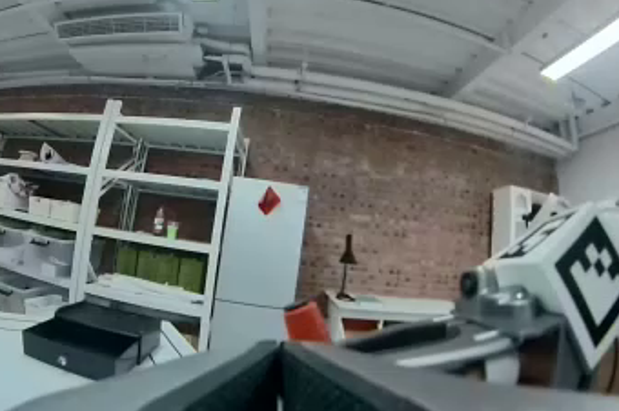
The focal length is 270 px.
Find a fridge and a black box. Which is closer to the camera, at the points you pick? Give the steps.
Fridge: pixel (259, 240), depth ≈ 184.9 cm
Black box: pixel (93, 340), depth ≈ 58.5 cm
Compare the depths: 58.5 < 184.9
Closer to the camera: black box
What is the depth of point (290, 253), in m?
1.843
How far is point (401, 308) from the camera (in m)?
1.952
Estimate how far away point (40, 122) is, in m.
2.070
